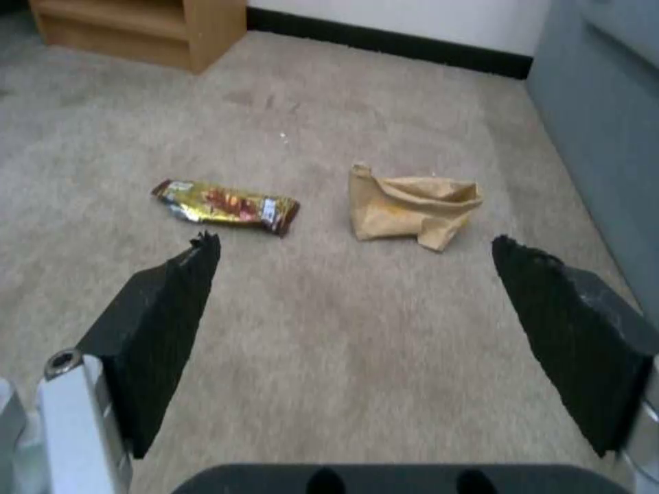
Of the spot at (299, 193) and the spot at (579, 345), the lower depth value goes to the spot at (579, 345).
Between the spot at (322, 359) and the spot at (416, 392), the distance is 9.7 cm.
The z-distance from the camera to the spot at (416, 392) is 33.3 cm.
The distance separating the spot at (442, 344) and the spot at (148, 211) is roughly 40.9 cm.
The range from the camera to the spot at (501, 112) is 79.1 cm.
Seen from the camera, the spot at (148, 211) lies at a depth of 46.8 cm.
